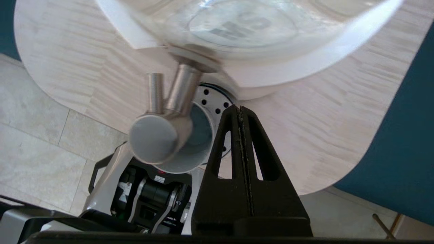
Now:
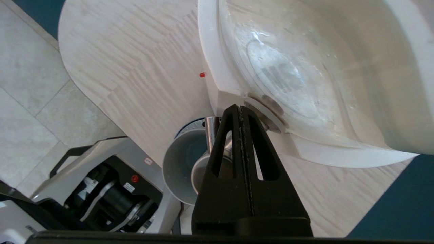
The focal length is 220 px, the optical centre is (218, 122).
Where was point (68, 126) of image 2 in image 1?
[88, 144]
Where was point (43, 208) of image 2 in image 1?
[87, 219]
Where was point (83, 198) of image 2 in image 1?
[125, 201]
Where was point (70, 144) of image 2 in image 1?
[96, 159]
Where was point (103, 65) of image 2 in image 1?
[74, 75]
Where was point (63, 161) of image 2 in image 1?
[95, 175]
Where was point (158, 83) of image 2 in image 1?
[129, 72]
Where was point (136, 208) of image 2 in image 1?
[173, 195]
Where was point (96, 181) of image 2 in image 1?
[130, 183]
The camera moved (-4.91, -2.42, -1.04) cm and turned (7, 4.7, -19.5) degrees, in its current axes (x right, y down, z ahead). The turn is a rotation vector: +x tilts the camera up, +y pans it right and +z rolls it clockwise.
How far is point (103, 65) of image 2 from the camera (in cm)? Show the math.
In image 1: (74, 75)
Lens distortion: small
With the camera's turn undone = (74, 75) rotated by (-7, -4.7, 19.5) degrees = (73, 51)
Shift in x = 73 − 103 = -30 px
Pixels from centre = 73 − 218 = -145 px
Depth = (focal length × move right − pixels from centre × move ahead) / shift = (220 × (-4.91) − (-145) × (-1.04)) / (-30) = (-1080.2 − 150.8) / (-30) = -1231 / (-30) = 41.0 cm
